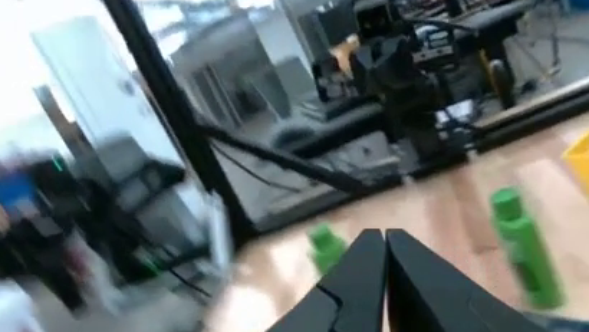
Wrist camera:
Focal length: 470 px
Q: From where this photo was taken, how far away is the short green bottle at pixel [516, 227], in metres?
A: Roughly 0.346 metres.
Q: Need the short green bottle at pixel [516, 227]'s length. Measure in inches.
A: Roughly 4.0 inches.
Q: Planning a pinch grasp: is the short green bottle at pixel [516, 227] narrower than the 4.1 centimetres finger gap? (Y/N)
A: Y.
